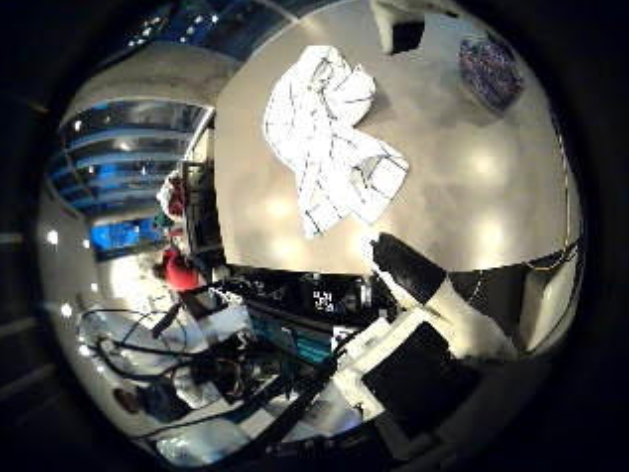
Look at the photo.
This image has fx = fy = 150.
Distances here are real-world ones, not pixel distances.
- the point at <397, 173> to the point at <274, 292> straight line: 19.3 in
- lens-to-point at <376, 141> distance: 8.4 in
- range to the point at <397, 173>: 8.2 in
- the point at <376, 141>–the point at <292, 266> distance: 12.9 in
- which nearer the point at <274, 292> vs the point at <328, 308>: The point at <328, 308>
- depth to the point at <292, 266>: 14.8 in
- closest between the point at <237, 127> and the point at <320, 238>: The point at <320, 238>
